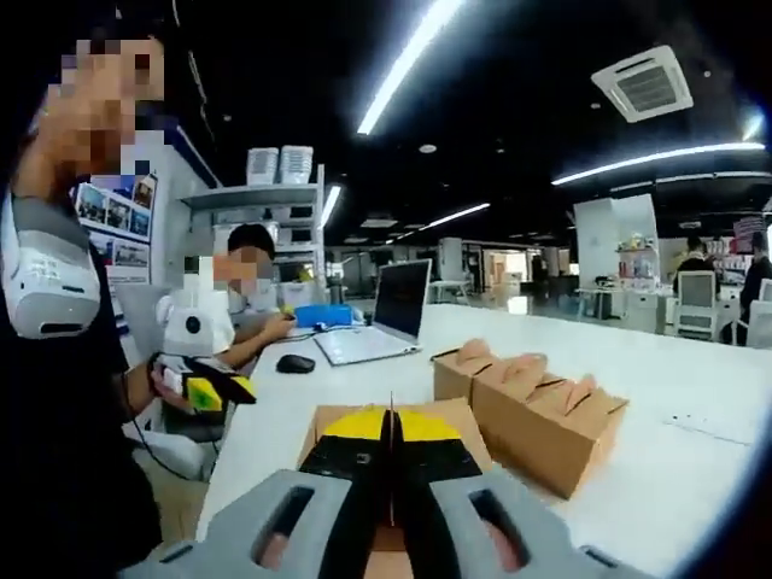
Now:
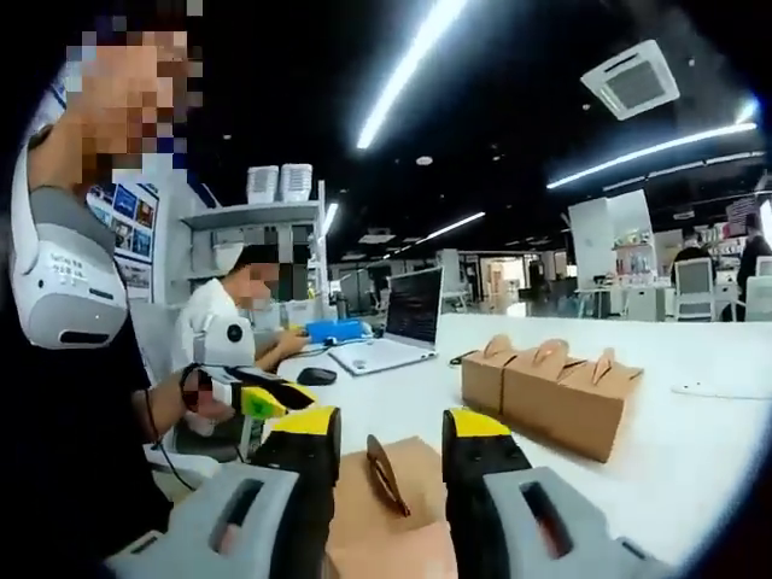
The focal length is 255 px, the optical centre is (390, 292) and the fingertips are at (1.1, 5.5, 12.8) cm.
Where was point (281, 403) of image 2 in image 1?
[220, 397]
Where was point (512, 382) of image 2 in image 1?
[479, 394]
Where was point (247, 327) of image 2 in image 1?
[210, 317]
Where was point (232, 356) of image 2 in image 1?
[191, 346]
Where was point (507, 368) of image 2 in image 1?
[476, 378]
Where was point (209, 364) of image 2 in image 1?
[168, 354]
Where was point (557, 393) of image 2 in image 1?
[524, 416]
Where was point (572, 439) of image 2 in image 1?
[536, 467]
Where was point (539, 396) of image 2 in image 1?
[505, 414]
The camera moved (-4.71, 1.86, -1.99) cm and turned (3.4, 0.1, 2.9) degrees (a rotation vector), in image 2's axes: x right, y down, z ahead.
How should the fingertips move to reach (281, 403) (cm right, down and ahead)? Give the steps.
Same point in image 1: (220, 397)
Lens distortion: too large to triangulate
Estimated depth ~ 24.4 cm
Right of the camera ~ -12.0 cm
Down from the camera ~ 12.3 cm
From the fingertips = (right, down, depth) - fingertips = (-12.0, 12.3, 24.4) - (1.1, 5.5, 12.8) = (-13.1, 6.8, 11.6) cm
Between the fingers? no
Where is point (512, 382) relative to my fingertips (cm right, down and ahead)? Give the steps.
Same point in image 1: (479, 394)
Lens distortion: too large to triangulate
Estimated depth ~ 31.5 cm
Right of the camera ~ 17.2 cm
Down from the camera ~ 12.9 cm
From the fingertips = (right, down, depth) - fingertips = (17.2, 12.9, 31.5) - (1.1, 5.5, 12.8) = (16.1, 7.4, 18.7) cm
Between the fingers? no
